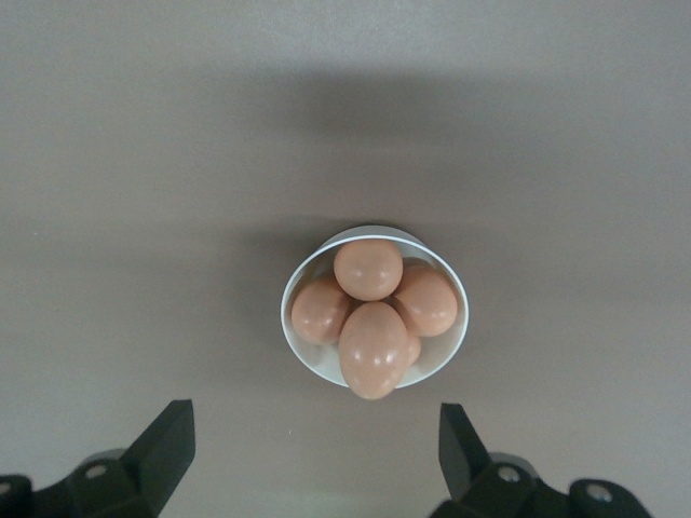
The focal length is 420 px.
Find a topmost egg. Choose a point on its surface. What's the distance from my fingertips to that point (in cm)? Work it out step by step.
Where the fingertips would meet: at (320, 412), depth ≈ 16.4 cm
Topmost egg: at (374, 348), depth ≈ 24.1 cm
Forward = object depth - fingertip depth = 24.1 - 16.4 = 7.7 cm
Right of the fingertips ≈ 2.6 cm
Down from the fingertips ≈ -0.9 cm
Distance = √(forward² + right² + down²) = √(7.7² + 2.6² + (-0.9)²) = 8.2 cm
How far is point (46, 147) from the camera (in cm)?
27.0
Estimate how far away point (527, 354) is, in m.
0.328
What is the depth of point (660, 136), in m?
0.252
